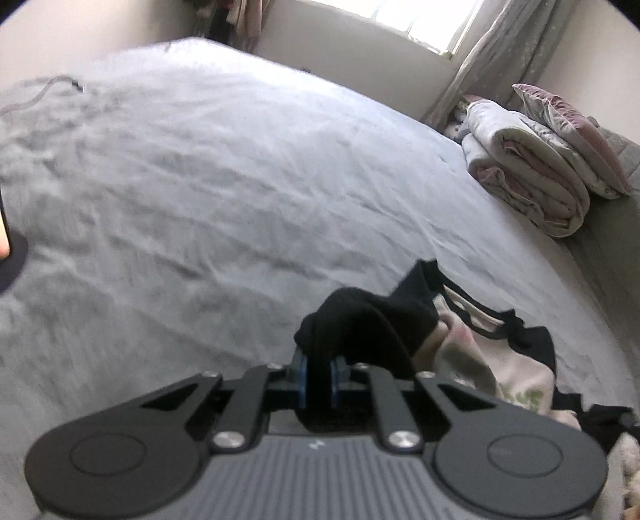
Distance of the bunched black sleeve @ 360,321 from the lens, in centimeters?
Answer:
15.8 cm
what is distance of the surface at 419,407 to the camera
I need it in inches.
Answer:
3.4 in
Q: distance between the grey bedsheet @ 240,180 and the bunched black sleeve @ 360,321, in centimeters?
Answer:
27.5 cm
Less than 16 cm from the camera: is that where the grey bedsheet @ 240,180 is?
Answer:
no
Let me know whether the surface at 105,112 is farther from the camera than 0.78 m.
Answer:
no
